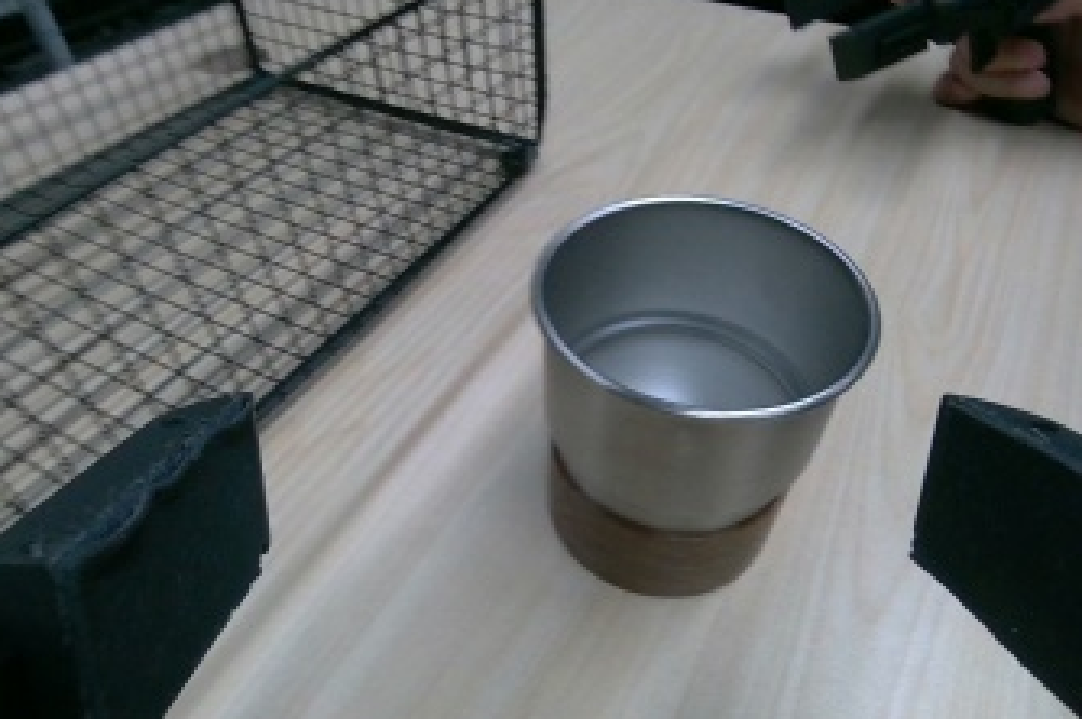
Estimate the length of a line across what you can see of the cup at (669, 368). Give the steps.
Real size ≈ 10.6 cm
Edges: (567, 541), (762, 213)
Size in the image = √((762 − 567)² + (541 − 213)²) = 382 px
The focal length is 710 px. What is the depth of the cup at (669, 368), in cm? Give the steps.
Distance from the camera = focal length × real size / size in the image = 710 × 10.6 / 382 = 19.7 cm
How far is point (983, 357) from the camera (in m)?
0.264
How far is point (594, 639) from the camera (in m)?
0.192
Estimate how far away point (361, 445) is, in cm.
24.0
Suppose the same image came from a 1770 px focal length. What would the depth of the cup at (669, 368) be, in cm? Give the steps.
Distance from the camera = focal length × real size / size in the image = 1770 × 10.6 / 382 = 49.1 cm
